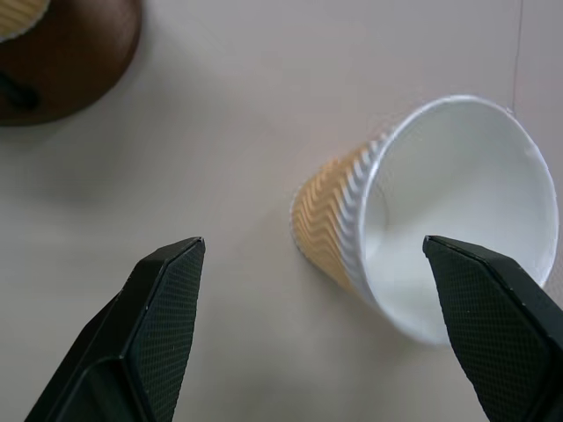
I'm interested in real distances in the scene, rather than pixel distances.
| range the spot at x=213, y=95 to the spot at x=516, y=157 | 5.1 inches |
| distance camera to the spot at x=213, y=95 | 6.7 inches |
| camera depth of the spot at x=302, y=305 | 7.3 inches |
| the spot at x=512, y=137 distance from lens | 4.6 inches |
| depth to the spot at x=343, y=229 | 4.3 inches |
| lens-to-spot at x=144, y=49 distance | 6.3 inches |
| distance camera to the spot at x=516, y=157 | 4.7 inches |
